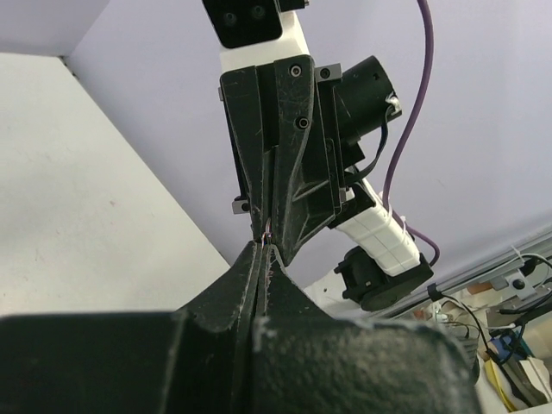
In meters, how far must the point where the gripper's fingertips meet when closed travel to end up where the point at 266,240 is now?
0.010

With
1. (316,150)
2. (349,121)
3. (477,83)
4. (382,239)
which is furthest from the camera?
(477,83)

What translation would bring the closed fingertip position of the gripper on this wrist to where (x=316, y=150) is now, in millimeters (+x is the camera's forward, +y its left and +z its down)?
(63, -31, -55)

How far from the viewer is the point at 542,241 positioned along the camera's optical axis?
0.737m

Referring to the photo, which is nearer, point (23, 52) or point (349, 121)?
point (349, 121)

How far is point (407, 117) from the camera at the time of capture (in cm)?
74.8

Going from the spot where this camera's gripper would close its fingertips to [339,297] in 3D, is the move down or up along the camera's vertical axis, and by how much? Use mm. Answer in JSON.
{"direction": "down", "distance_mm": 123}

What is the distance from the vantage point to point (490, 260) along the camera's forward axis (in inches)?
30.75

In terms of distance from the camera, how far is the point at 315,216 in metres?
0.214

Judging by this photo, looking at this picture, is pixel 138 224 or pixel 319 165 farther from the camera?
pixel 138 224

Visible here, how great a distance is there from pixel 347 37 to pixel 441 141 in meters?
0.306

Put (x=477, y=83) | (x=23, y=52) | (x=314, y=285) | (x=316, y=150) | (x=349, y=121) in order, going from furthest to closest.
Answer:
(x=23, y=52) > (x=477, y=83) > (x=314, y=285) > (x=349, y=121) > (x=316, y=150)

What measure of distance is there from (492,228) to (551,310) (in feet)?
0.668

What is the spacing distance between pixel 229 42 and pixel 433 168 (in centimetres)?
67.9

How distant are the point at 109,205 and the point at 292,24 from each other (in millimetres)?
616

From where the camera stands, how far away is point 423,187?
79.0 centimetres

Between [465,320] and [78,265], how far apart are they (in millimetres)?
850

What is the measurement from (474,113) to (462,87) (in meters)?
0.061

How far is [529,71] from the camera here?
0.673 meters

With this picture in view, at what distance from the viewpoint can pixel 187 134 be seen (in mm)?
875

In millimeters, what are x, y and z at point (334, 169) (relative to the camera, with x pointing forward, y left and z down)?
(219, -39, -27)

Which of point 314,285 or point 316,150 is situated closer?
point 316,150

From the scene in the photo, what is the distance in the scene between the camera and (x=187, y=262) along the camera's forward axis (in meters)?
0.796

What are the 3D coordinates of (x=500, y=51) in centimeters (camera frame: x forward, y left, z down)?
(67.3, -45.5, -32.0)

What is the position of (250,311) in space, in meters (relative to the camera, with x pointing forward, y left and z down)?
(0.077, 0.005, 0.023)

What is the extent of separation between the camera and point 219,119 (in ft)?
2.769

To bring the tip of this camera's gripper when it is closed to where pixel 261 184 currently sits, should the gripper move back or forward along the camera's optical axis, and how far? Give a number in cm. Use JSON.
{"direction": "forward", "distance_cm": 2.5}
